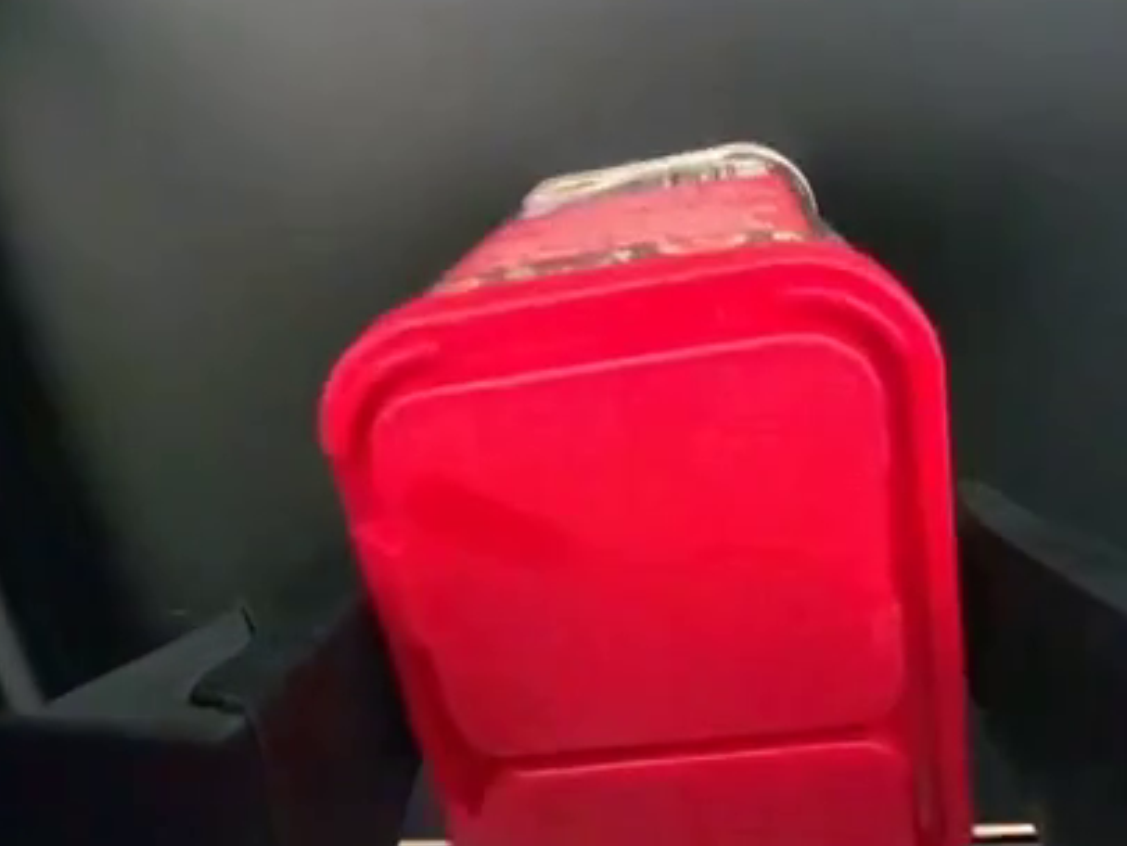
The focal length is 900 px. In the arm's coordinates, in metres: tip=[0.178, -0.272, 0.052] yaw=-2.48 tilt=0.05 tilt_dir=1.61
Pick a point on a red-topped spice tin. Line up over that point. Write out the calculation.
Red-topped spice tin: pixel (644, 563)
Going straight down, the gripper lands at: (692, 535)
Gap right in the picture ≈ -0.006 m
Gap up in the picture ≈ 0.016 m, ignoring height (the point only appears below the landing spot because of the viewpoint)
Picture right, in the arm's axes = (cos(yaw), sin(yaw)) = (cos(-2.48), sin(-2.48)) = (-0.789, -0.614)
Picture up, in the arm's axes = (-sin(yaw), cos(yaw)) = (0.614, -0.789)
Move = gap right · picture right + gap up · picture up = -0.006 · (-0.789, -0.614) + 0.016 · (0.614, -0.789) = (0.015, -0.009) m
Goal = tip + move = (0.178, -0.272) + (0.015, -0.009) = (0.193, -0.281) m
Distance to move = √(0.015² + (-0.009)²) = 0.017 m
Lined up to begin with (within 0.02 m)? 0.017 < 0.02, so yes
